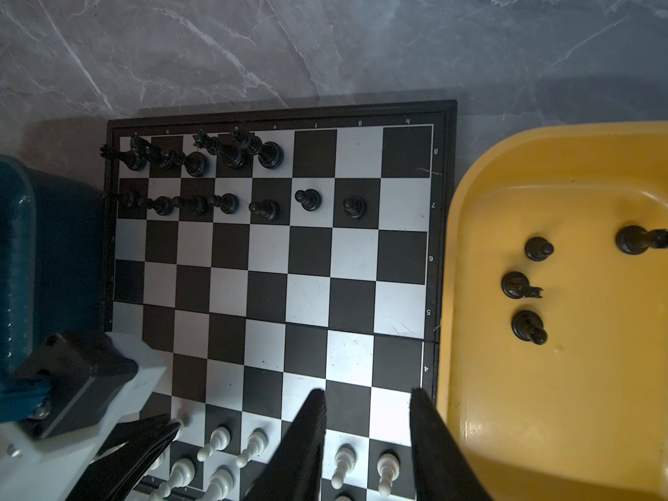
Plotting raw top-origin pixel (x, y) centers on a standard y-up chart, which point sits nearer the chart's top, the black pawn located at (307, 197) or the white pawn located at (257, 441)?
1: the white pawn 2: the black pawn
Answer: 1
Which gripper side, left or right, should face away from the white pawn located at (257, 441) for a sideways push, as the camera sees it?
1: left 2: right
Answer: 2
